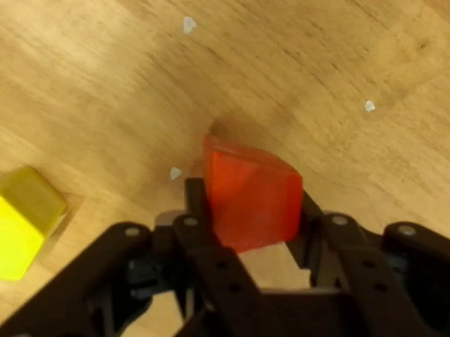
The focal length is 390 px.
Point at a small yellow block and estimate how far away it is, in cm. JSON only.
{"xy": [2, 219], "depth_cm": 15.2}
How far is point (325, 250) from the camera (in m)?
0.120
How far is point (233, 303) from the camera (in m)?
0.082
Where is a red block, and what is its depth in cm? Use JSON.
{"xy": [253, 182], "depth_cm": 13.9}
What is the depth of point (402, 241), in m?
0.116
